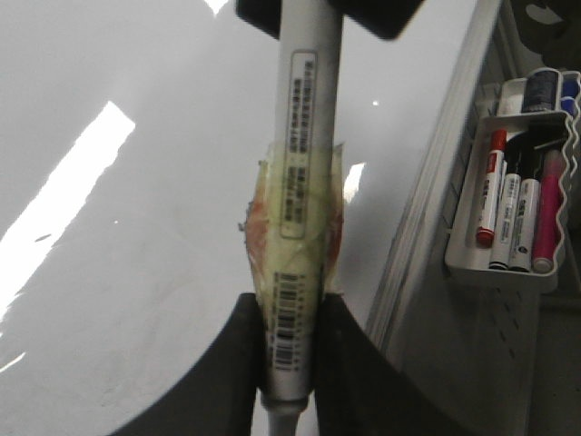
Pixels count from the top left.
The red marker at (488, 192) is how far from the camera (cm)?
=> about 41.9cm
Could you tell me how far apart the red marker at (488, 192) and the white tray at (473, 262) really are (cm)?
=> about 7.4cm
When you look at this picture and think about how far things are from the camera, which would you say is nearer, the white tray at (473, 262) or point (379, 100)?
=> point (379, 100)
